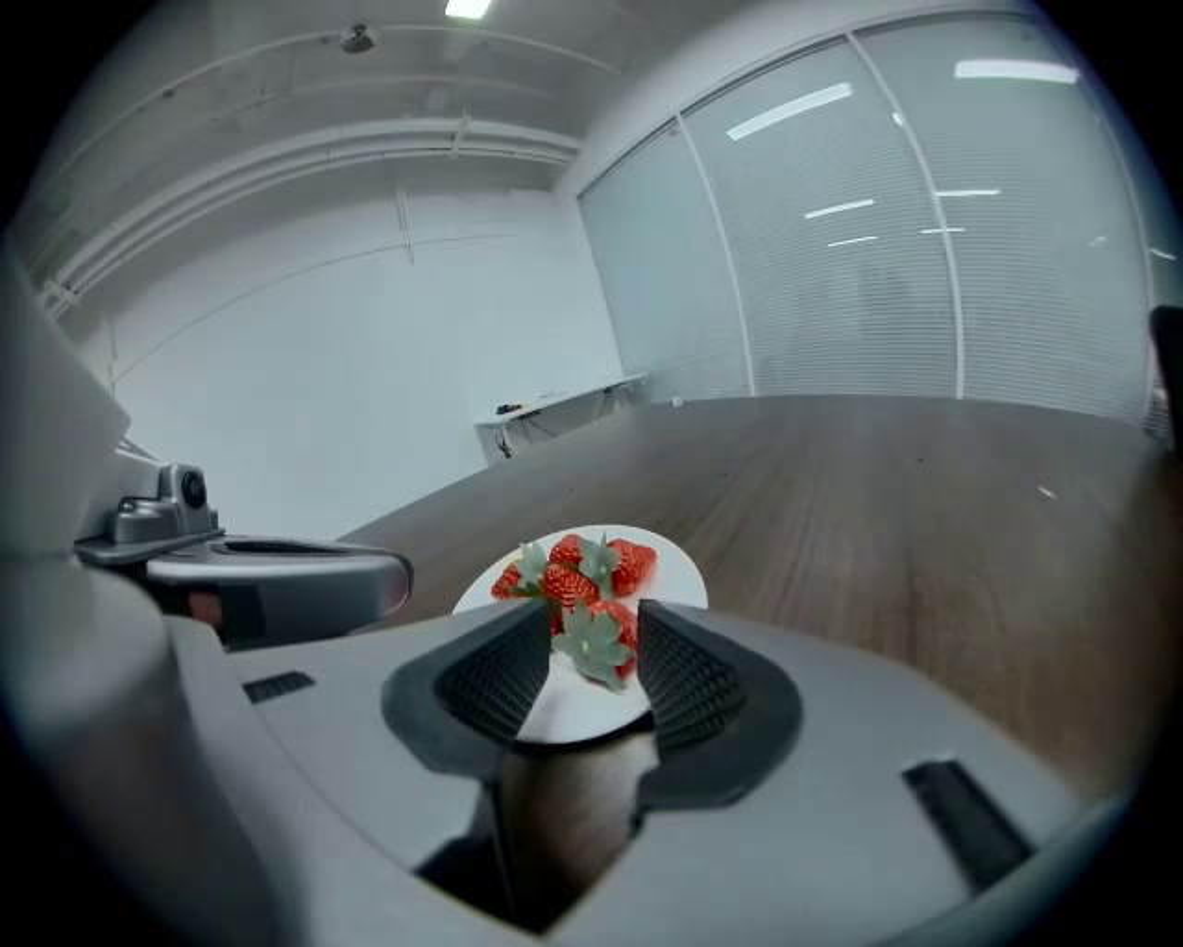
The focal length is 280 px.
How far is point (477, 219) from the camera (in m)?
1.552
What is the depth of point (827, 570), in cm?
13.1
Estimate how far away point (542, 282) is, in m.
1.882
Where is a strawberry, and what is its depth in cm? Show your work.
Pixel: (638, 561)
Opposite edges: (632, 545), (636, 589)
Apparent span = √((636 - 632)² + (589 - 545)²) = 44 px
Actual span ≈ 2.5 cm
Distance from the camera = focal length · actual span / apparent span = 280 · 2.5 / 44 = 15.9 cm
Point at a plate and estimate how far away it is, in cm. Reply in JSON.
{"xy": [573, 709], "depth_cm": 10.2}
